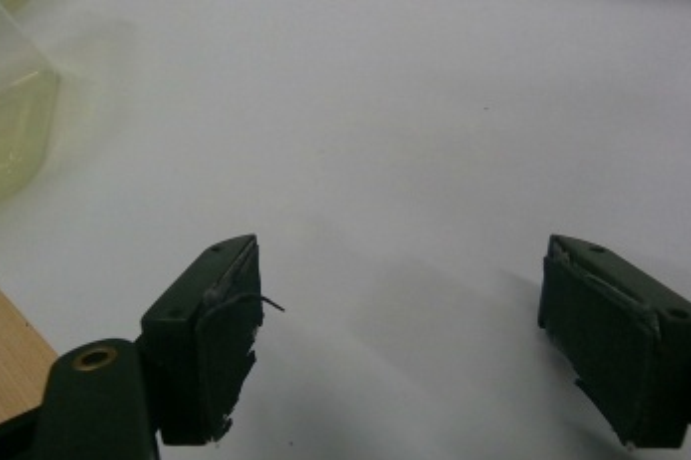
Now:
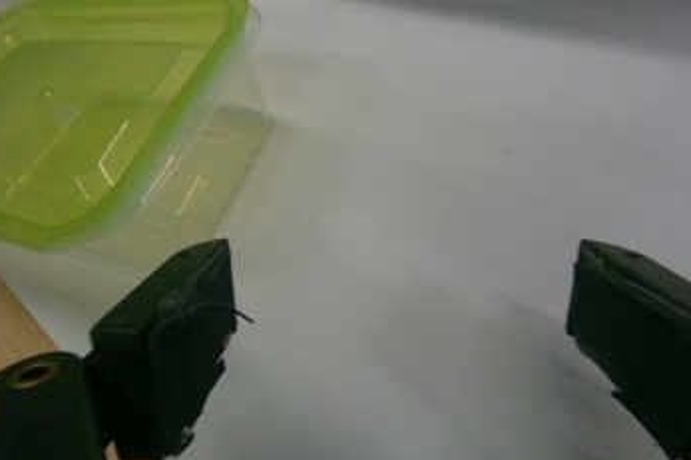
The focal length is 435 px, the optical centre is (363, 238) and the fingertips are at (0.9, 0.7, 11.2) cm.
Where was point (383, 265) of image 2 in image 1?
[364, 239]
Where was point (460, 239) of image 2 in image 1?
[442, 211]
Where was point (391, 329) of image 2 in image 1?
[374, 305]
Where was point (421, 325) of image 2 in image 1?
[404, 300]
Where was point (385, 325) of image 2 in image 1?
[368, 301]
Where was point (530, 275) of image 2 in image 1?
[513, 245]
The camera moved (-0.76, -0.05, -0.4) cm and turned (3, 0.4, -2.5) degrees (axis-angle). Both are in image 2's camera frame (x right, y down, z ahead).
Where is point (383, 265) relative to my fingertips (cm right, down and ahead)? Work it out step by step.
In image 1: (364, 239)
Lens distortion: small
With the camera's turn undone = (364, 239) rotated by (-3, -0.4, 2.5) degrees = (360, 262)
Shift in x = 360 - 383 = -23 px
Pixels from centre = 360 - 363 = -3 px
Depth = (focal length * move right - pixels from centre * move ahead) / shift = (435 * (-0.76) - (-3) * (-0.4)) / (-23) = (-330.6 - 1.2) / (-23) = -331.8 / (-23) = 14.4 cm
Right of the camera = (x - centre x) * depth / focal length = (383 - 363) * 14.4 / 435 = 0.7 cm
Down from the camera = (y - centre y) * depth / focal length = (265 - 238) * 14.4 / 435 = 0.9 cm
Offset = (right, down, depth) - fingertips = (0.7, 0.9, 14.4) - (0.9, 0.7, 11.2) = (-0.2, 0.2, 3.2) cm
Is that point where the fingertips would close? no
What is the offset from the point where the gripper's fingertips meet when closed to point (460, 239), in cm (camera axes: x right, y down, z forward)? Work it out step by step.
In image 1: (442, 211)
Lens distortion: small
With the camera's turn undone = (442, 211) rotated by (-3, -0.4, 2.5) degrees = (439, 237)
Shift in x = 439 - 460 = -21 px
Pixels from centre = 439 - 363 = 76 px
Depth = (focal length * move right - pixels from centre * move ahead) / shift = (435 * (-0.76) - 76 * (-0.4)) / (-21) = (-330.6 - (-30.4)) / (-21) = -300.2 / (-21) = 14.3 cm
Right of the camera = (x - centre x) * depth / focal length = (460 - 363) * 14.3 / 435 = 3.2 cm
Down from the camera = (y - centre y) * depth / focal length = (239 - 238) * 14.3 / 435 = 0.0 cm
Offset = (right, down, depth) - fingertips = (3.2, 0.0, 14.3) - (0.9, 0.7, 11.2) = (2.3, -0.7, 3.1) cm
Is that point where the fingertips would close? no
